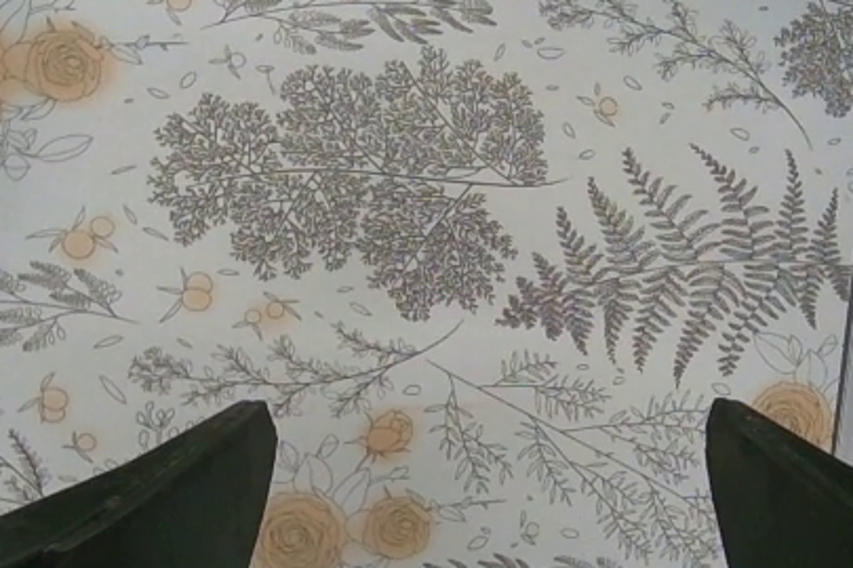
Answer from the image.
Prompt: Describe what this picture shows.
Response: A pale surface printed with grey ferns, leafy sprigs and orange roses is seen from above, with two dark gripper fingers reaching in from the bottom corners.

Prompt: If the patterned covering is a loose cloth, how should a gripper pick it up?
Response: Pinch a fold and lift gently.

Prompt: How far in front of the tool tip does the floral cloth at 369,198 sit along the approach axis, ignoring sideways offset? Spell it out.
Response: sixteen centimetres

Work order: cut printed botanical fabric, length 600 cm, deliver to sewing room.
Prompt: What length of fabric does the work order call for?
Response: 600 cm

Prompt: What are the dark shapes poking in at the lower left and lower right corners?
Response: They look like the two dark fingers of the gripper.

